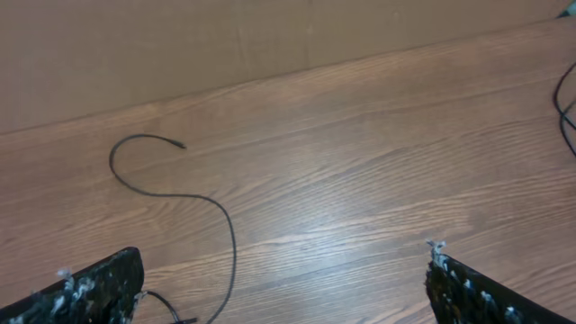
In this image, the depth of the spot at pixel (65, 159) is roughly 63.1 centimetres.
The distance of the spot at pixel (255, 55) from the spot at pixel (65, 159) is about 47.2 centimetres.
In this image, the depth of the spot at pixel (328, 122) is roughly 64.8 centimetres.
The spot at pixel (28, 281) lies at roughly 52.8 centimetres from the camera.
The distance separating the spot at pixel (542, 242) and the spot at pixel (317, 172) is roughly 43.1 centimetres.
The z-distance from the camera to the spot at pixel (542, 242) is 52.9 centimetres.
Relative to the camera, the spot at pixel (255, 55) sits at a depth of 64.0 centimetres.
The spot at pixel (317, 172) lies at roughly 60.0 centimetres from the camera.
